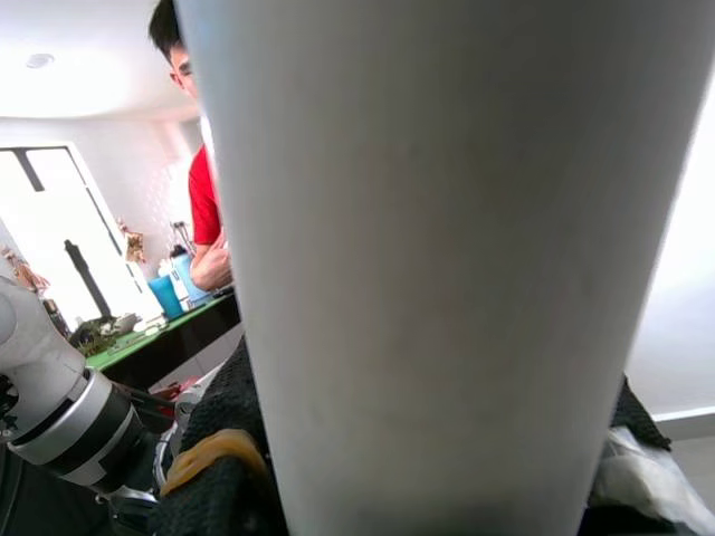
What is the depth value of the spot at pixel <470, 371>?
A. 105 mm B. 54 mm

B

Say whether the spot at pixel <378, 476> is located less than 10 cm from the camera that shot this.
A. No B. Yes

B

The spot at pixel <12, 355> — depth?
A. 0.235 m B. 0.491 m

A

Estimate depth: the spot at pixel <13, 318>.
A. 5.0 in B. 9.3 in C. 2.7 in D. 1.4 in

B

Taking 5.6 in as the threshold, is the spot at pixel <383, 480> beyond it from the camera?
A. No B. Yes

A

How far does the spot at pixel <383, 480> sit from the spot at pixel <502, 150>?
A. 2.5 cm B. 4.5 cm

B

